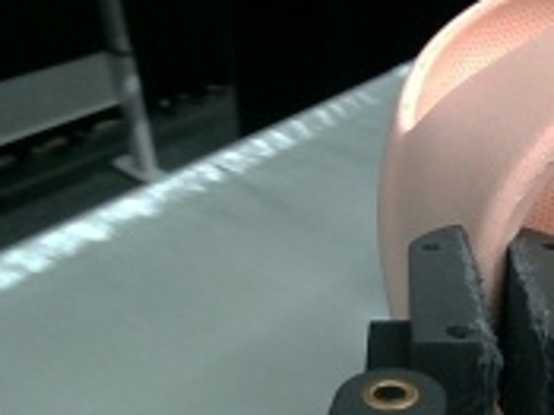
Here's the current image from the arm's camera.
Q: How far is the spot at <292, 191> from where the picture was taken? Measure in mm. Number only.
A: 384
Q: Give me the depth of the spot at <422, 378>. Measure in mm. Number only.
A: 70
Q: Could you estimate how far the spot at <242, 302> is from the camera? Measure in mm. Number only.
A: 312
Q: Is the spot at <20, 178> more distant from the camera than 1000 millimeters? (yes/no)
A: yes
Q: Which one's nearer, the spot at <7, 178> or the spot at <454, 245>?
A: spot at <454, 245>
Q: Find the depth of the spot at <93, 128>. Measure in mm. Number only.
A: 2562
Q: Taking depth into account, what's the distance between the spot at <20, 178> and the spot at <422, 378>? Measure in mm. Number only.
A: 2378
